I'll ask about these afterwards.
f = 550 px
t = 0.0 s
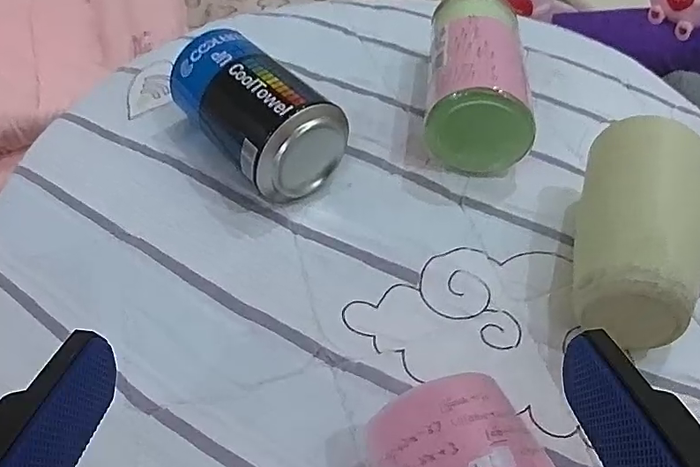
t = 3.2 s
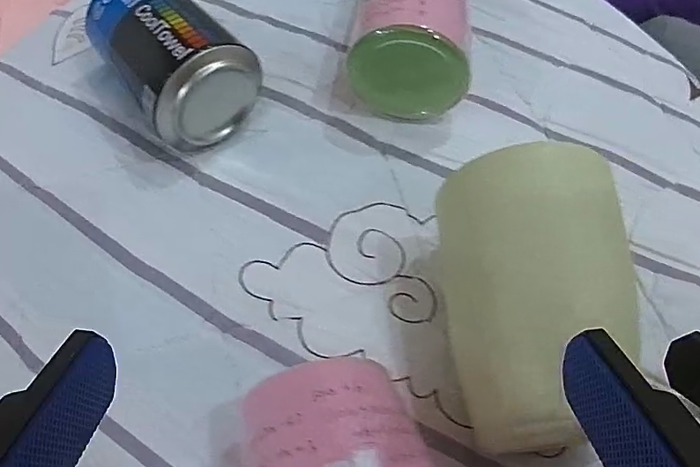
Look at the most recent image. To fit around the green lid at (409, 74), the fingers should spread 0.064 m.
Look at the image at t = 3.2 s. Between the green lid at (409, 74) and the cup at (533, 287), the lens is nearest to the cup.
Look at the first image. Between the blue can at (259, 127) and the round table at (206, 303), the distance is 0.096 m.
